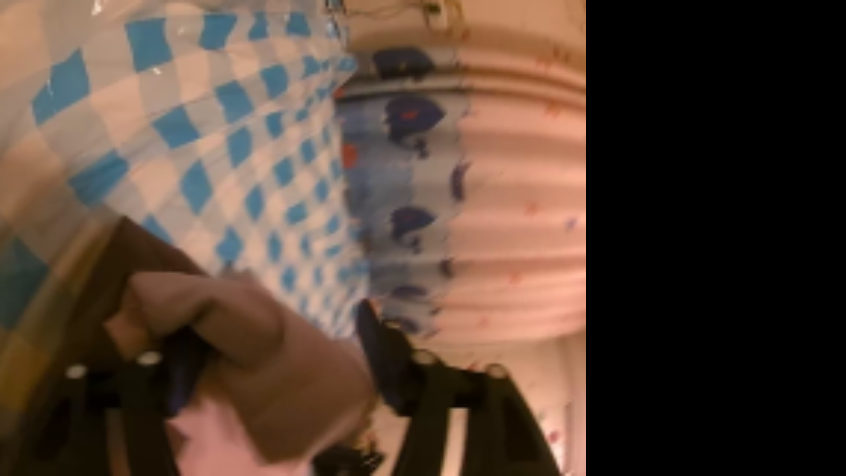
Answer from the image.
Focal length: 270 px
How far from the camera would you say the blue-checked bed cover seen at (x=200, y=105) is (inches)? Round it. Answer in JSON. {"estimate_in": 11}
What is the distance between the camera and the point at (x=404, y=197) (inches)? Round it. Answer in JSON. {"estimate_in": 38}
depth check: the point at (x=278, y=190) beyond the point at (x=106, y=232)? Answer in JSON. {"estimate": true}
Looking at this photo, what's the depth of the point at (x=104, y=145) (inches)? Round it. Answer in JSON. {"estimate_in": 7}
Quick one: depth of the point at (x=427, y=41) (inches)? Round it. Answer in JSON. {"estimate_in": 24}
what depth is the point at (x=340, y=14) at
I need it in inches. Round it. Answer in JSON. {"estimate_in": 19}
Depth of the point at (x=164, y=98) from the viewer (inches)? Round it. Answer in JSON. {"estimate_in": 9}
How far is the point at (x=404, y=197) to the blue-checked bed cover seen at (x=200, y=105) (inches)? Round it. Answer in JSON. {"estimate_in": 35}
